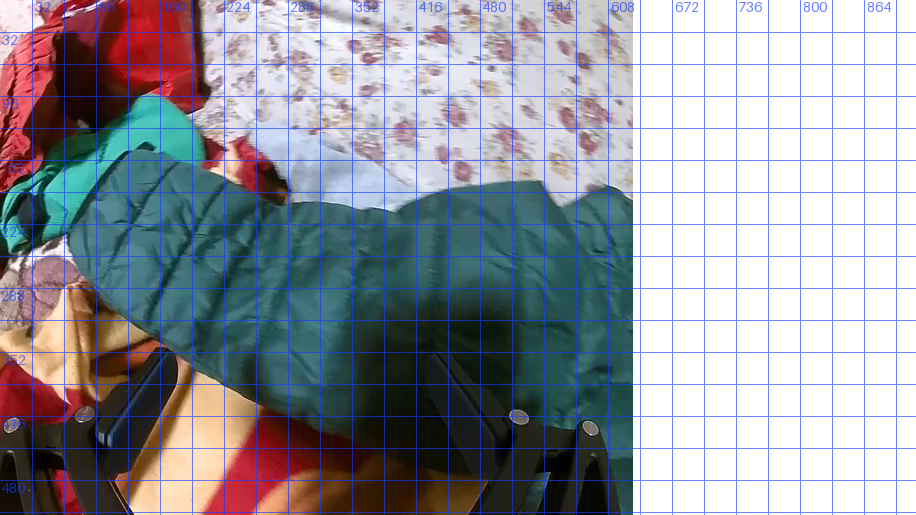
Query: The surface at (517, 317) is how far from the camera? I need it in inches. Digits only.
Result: 4.6
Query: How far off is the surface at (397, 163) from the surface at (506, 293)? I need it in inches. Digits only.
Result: 8.1
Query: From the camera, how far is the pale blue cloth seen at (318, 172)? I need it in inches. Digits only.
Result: 10.1
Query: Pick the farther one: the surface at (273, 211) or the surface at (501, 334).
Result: surface at (273, 211)
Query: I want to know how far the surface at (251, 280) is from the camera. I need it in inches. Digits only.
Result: 7.8
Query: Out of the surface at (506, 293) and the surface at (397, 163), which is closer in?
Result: surface at (506, 293)
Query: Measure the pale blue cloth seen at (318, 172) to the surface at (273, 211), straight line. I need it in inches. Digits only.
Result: 2.1
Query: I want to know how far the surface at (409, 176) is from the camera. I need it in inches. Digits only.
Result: 11.4
